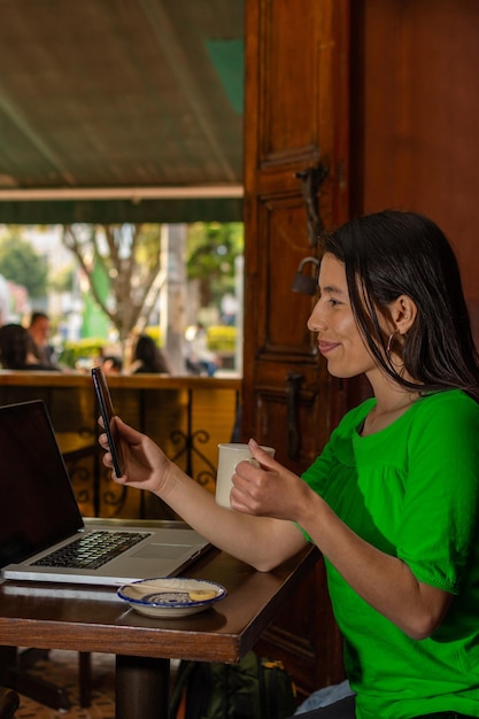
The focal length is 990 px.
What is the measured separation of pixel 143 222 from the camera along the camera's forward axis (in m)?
8.58

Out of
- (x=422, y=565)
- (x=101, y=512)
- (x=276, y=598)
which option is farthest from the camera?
(x=101, y=512)

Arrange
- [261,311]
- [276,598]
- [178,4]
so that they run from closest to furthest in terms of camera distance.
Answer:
1. [276,598]
2. [261,311]
3. [178,4]

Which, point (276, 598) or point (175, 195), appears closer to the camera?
point (276, 598)

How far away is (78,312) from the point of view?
24797 mm

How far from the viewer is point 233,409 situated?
18.8ft

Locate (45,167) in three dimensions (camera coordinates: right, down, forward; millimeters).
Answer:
(-1690, -1675, 8609)

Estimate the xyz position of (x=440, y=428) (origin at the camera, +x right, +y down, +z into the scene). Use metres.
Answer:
(0.31, 0.11, 1.54)

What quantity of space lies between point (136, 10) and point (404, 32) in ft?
13.1

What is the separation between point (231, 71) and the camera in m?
7.43

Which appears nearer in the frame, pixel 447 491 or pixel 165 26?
pixel 447 491

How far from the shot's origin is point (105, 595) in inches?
64.8

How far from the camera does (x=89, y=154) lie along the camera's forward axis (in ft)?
27.9

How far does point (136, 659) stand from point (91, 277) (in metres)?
12.9

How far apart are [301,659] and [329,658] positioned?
196 mm

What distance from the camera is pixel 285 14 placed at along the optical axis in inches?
148

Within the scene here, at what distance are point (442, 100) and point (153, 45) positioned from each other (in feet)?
13.9

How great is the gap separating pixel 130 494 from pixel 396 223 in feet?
14.4

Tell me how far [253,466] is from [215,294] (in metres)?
21.9

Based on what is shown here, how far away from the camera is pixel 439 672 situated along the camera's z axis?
157 centimetres

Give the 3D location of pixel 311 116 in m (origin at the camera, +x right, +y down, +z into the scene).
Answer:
(0.27, -0.89, 3.63)

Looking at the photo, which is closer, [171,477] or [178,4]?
[171,477]

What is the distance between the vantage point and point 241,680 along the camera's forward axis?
94.4 inches
